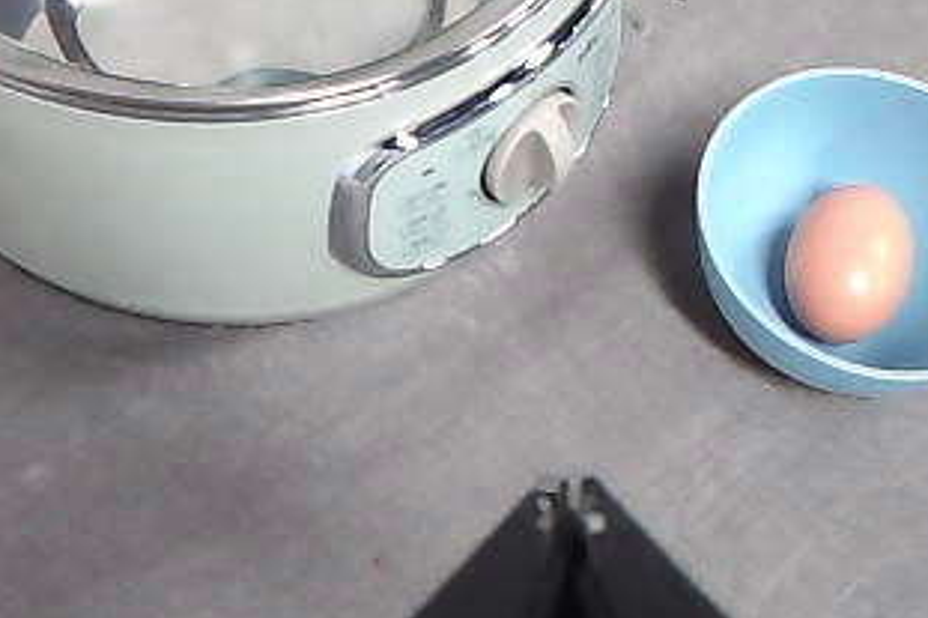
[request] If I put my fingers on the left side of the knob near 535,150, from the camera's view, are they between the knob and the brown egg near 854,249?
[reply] no
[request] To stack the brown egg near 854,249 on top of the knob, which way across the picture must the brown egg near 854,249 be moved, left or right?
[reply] left
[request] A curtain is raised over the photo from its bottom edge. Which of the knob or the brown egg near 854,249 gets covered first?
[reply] the brown egg
